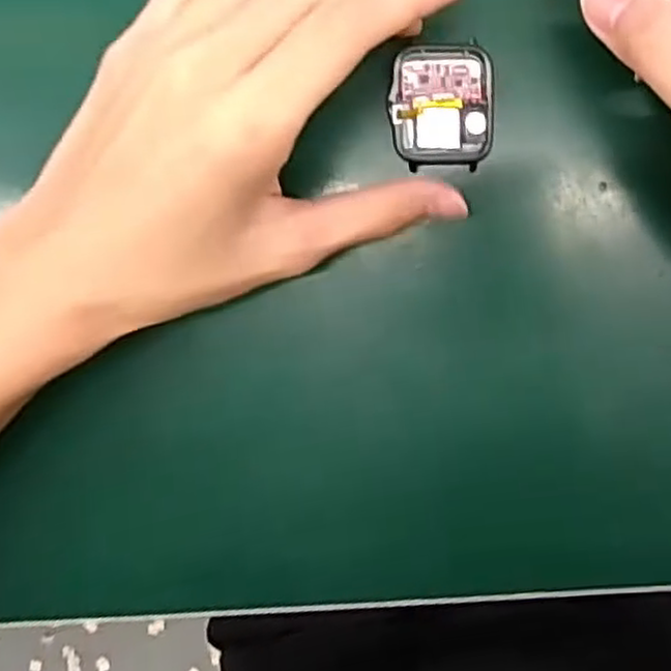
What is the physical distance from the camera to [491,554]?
0.36 metres

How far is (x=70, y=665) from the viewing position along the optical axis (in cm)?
118.4

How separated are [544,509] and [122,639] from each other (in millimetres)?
976

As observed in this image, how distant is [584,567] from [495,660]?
18.4 centimetres

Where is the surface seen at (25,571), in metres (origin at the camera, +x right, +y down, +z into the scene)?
(-0.115, 0.087, 0.327)

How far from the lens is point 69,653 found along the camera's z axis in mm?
1183

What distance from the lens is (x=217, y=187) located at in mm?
224

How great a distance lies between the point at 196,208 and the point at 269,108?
0.128ft

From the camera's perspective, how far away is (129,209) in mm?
235

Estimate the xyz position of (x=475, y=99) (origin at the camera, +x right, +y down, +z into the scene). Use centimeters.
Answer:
(5.4, -9.0, 25.8)

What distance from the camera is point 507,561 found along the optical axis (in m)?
0.35

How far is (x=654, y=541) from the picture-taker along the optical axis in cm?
33.3

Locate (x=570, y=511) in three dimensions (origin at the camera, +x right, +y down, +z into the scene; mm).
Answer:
(115, 82, 348)

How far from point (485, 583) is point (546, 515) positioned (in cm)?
4.3

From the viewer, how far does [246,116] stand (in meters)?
0.21

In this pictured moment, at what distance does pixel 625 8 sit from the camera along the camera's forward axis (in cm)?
19.9
